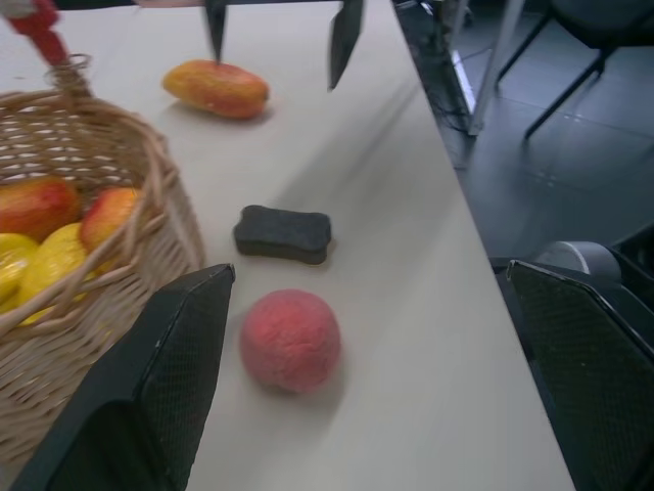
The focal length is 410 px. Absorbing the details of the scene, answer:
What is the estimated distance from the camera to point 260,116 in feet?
1.379

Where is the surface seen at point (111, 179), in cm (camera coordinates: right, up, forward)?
(-15.0, 4.7, 28.0)

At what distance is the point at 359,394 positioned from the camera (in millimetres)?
229

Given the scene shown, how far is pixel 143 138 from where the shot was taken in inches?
8.41

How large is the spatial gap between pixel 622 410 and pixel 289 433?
7.01 inches

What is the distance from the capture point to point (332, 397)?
227 mm

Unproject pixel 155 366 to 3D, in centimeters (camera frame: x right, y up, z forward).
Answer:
(-2.6, -1.8, 6.1)

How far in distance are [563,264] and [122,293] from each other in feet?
1.325

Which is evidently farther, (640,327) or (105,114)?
(105,114)

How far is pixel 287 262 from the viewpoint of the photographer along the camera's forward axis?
291 mm

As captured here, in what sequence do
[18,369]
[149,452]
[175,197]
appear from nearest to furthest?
[149,452] < [18,369] < [175,197]

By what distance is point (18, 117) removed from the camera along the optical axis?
0.251 metres

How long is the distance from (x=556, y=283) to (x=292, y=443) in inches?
6.84

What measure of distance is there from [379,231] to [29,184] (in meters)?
0.242

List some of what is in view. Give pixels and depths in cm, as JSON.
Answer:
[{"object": "orange mango", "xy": [216, 89], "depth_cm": 37.8}]

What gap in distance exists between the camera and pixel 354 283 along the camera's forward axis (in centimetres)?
28.0

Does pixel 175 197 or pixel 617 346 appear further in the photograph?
pixel 175 197

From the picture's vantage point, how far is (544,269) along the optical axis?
9.0 centimetres
